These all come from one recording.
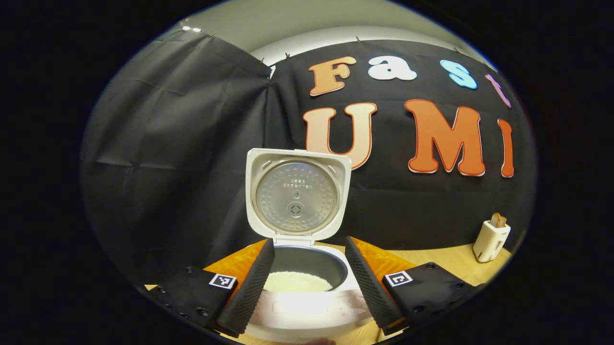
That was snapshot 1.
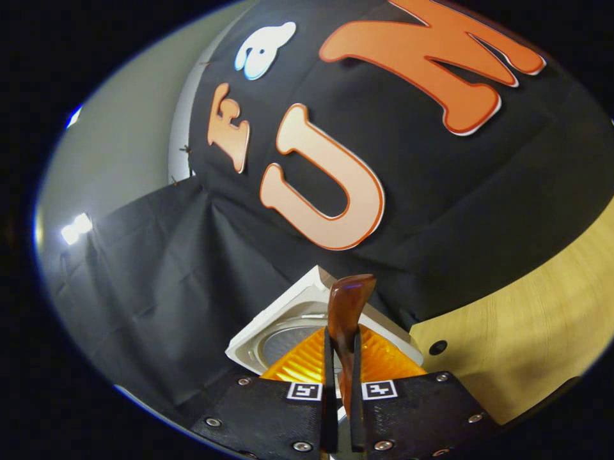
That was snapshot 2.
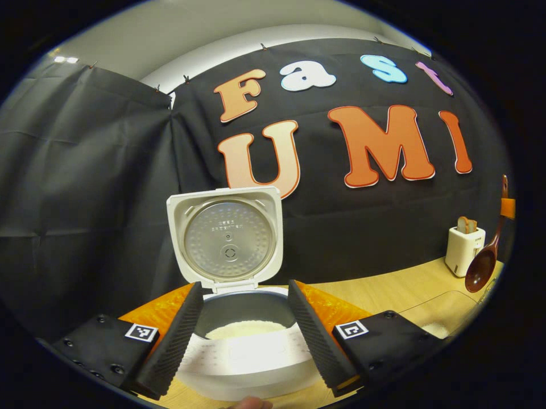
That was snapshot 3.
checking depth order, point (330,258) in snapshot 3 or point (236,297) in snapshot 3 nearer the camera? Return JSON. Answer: {"answer": "point (236,297) in snapshot 3"}
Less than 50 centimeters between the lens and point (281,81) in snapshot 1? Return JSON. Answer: {"answer": false}
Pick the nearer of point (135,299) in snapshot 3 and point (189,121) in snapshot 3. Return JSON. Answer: {"answer": "point (135,299) in snapshot 3"}
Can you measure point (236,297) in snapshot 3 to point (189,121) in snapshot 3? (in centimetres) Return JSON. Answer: {"answer_cm": 93.5}
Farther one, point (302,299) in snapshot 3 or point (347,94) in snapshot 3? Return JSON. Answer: {"answer": "point (347,94) in snapshot 3"}
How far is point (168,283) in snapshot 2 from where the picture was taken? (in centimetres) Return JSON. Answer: {"answer_cm": 75.0}
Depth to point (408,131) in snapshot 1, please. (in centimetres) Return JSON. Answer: {"answer_cm": 44.1}
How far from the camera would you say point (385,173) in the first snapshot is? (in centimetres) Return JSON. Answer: {"answer_cm": 50.0}
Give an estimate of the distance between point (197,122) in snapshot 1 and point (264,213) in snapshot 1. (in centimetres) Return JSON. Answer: {"answer_cm": 55.1}
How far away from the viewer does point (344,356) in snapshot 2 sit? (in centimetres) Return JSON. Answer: {"answer_cm": 11.2}
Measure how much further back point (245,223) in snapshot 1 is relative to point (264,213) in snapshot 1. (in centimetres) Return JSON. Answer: {"answer_cm": 33.0}
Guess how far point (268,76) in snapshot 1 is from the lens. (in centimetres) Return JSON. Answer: {"answer_cm": 92.1}
